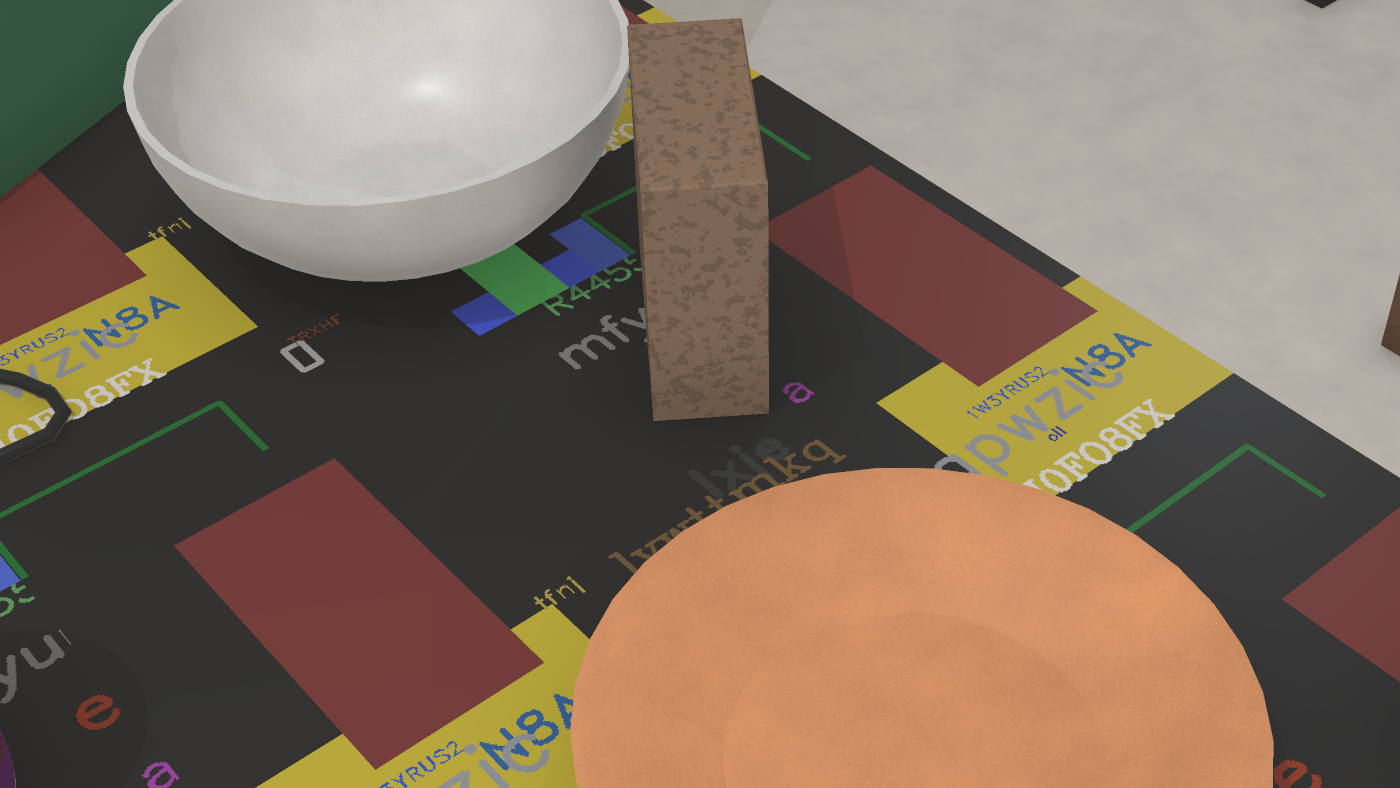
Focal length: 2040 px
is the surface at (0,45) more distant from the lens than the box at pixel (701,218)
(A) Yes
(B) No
A
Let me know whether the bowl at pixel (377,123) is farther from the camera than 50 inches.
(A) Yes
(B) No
B
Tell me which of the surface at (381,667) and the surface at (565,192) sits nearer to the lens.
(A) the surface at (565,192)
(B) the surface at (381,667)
B
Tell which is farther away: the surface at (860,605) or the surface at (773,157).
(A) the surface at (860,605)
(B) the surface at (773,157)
B
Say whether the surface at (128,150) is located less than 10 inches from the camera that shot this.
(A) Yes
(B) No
B
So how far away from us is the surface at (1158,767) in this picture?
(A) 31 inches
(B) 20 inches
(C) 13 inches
B
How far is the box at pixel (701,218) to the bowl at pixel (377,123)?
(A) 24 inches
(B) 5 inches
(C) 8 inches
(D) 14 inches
C
